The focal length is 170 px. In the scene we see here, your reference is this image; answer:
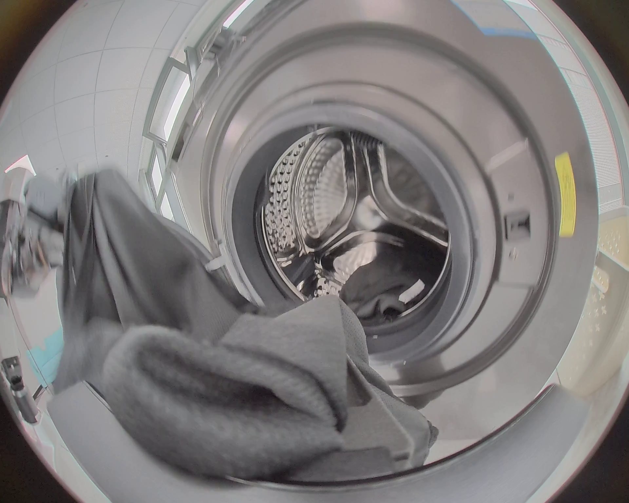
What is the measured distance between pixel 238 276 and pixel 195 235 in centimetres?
16.9

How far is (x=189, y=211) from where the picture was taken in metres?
0.318

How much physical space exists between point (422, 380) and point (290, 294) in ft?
0.875

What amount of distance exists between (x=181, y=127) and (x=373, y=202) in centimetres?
43.5

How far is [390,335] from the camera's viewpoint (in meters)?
0.210

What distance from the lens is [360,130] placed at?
0.360 feet

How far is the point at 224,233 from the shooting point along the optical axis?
0.892 feet

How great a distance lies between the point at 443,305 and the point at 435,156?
0.401 feet

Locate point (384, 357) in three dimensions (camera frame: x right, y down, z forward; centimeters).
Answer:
(8.7, 13.5, 18.4)

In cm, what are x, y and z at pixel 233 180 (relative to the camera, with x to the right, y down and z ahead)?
(-10.8, -9.3, 20.1)

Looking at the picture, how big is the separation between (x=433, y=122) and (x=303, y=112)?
0.348ft

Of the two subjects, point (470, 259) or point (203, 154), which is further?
point (203, 154)

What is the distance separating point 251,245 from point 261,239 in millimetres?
34

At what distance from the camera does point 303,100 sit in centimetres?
12.2

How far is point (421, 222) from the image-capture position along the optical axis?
0.356 m

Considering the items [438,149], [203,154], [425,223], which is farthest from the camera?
[425,223]

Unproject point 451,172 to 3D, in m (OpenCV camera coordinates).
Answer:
(0.094, -0.054, 0.091)

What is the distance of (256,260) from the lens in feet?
0.948

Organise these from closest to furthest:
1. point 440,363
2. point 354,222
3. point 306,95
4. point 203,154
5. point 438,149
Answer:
1. point 438,149
2. point 306,95
3. point 440,363
4. point 203,154
5. point 354,222

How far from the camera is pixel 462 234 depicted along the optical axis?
0.100 m

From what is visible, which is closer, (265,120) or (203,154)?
(265,120)

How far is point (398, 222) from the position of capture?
1.242 ft

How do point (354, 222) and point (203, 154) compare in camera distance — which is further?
point (354, 222)
